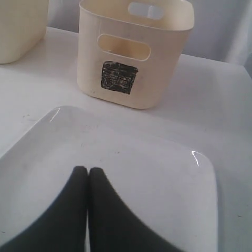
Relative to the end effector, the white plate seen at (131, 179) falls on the right.
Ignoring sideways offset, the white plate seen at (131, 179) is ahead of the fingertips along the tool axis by 0.184 meters.
